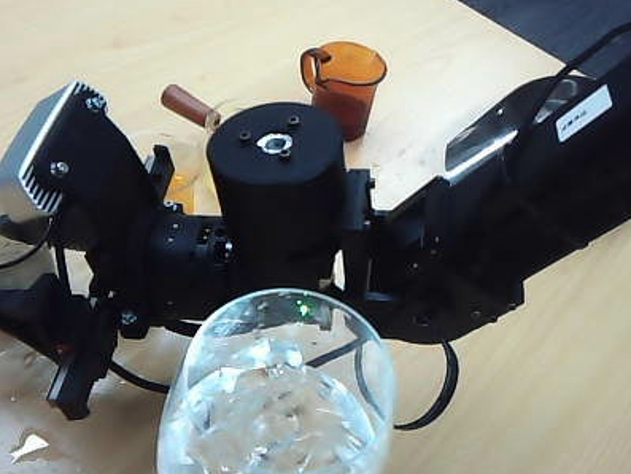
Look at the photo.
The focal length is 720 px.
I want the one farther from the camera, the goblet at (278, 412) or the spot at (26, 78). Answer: the spot at (26, 78)
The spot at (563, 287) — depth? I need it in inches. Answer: around 20.6 in
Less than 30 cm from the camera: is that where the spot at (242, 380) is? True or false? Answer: true
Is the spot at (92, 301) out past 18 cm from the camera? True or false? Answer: true
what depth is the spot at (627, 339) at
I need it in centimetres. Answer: around 49.9 cm
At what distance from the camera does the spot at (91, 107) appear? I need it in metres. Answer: around 0.342 m
